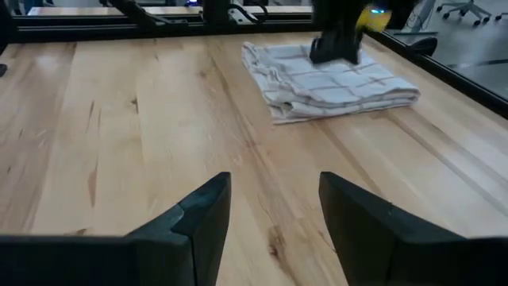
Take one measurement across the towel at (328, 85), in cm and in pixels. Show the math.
Physical size ≈ 25.2 cm
Opposite edges: (256, 82), (417, 89)
Size in the image = √((417 − 256)² + (89 − 82)²) = 161 px
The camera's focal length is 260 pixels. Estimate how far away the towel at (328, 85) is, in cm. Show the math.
Depth = focal length × physical size ÷ size in the image = 260 × 25.2 ÷ 161 = 40.7 cm
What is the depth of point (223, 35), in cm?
53.8
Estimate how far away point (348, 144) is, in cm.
32.1
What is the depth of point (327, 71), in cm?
44.1
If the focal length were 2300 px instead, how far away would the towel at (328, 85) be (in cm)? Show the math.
Depth = focal length × physical size ÷ size in the image = 2300 × 25.2 ÷ 161 = 360.0 cm
